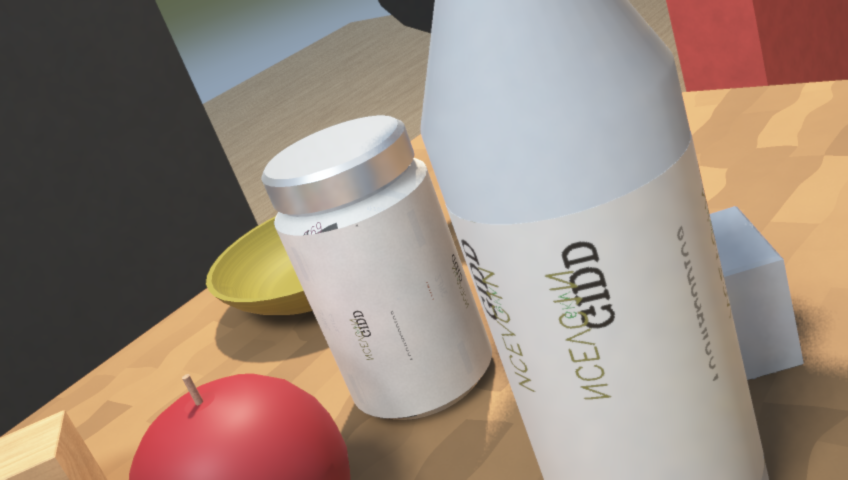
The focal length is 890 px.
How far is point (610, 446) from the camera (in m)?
0.22
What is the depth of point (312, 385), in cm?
39.6
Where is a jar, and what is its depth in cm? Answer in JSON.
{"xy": [379, 267], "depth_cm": 31.4}
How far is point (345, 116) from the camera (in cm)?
411.0
